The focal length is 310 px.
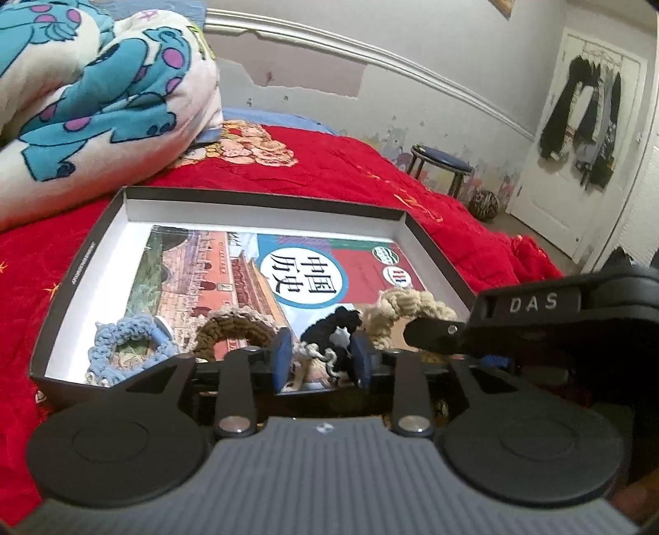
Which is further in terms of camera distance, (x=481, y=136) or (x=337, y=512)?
(x=481, y=136)

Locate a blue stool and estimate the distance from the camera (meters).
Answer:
[442, 164], 1.174 meters

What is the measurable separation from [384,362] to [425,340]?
0.242 feet

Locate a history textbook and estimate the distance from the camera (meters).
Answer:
[247, 263], 0.260 meters

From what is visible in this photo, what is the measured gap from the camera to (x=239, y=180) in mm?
408

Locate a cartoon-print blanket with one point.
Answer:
(82, 90)

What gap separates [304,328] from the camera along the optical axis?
0.721 feet

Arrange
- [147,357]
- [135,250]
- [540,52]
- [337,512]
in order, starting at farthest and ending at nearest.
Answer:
[540,52] > [135,250] > [147,357] > [337,512]

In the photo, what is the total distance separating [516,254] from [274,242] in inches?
14.96

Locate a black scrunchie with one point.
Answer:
(333,329)

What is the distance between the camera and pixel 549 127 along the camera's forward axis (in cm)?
197.7

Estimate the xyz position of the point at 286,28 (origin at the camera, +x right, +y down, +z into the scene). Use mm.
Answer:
(-148, -888, 912)

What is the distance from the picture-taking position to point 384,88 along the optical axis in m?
1.27

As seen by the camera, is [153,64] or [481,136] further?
[481,136]

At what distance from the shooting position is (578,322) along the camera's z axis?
0.07 m

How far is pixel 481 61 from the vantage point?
4.663 feet

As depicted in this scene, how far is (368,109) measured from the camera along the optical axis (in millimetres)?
1306

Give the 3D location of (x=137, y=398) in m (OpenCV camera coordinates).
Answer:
(-0.047, 0.034, 0.061)

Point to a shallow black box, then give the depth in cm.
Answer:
(263,197), 30.3 cm

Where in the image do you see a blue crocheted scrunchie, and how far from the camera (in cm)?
(123, 343), 16.2 cm

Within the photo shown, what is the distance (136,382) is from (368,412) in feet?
0.45

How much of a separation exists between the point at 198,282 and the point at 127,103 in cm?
23.8

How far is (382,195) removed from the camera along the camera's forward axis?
470 mm
